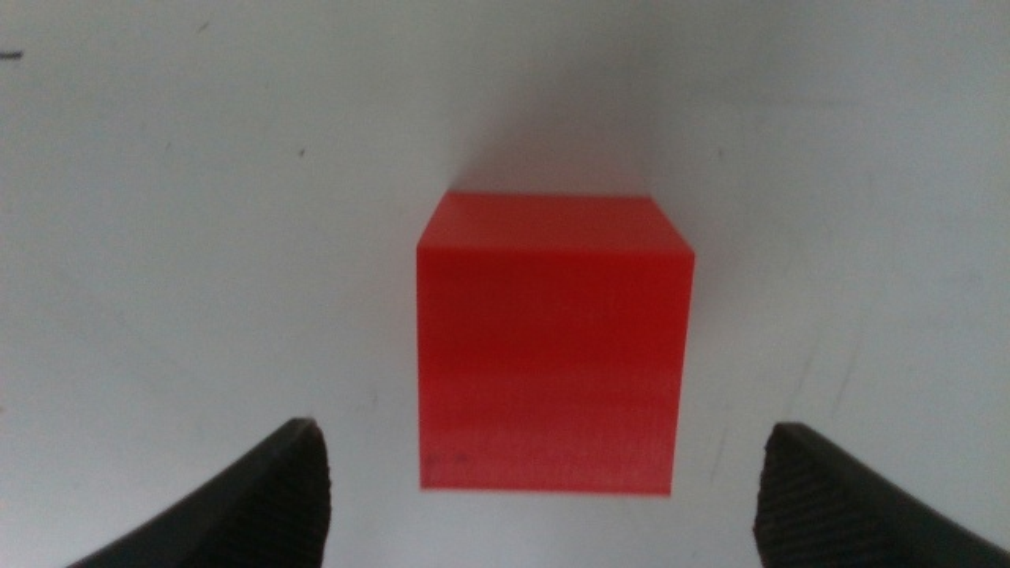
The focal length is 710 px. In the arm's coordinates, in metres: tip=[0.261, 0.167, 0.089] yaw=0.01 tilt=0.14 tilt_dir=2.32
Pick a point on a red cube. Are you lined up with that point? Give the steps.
Red cube: at (556, 270)
Spot straight below the gripper: (548, 429)
Offset right in the picture ≈ 0.001 m
Offset up in the picture ≈ 0.030 m
Picture right, in the arm's axes = (cos(yaw), sin(yaw)) = (cos(0.01), sin(0.01)) = (1.000, 0.010)
Picture up, in the arm's axes = (-sin(yaw), cos(yaw)) = (-0.010, 1.000)
Move = offset right × picture right + offset up × picture up = 0.001 × (1.000, 0.010) + 0.030 × (-0.010, 1.000) = (0.001, 0.030) m
New position = tip + move = (0.261, 0.167) + (0.001, 0.030) = (0.262, 0.197) m
Length of the move = √(0.001² + 0.030²) = 0.030 m
Lined up (within 0.02 m)? 0.030 ≥ 0.02, so no
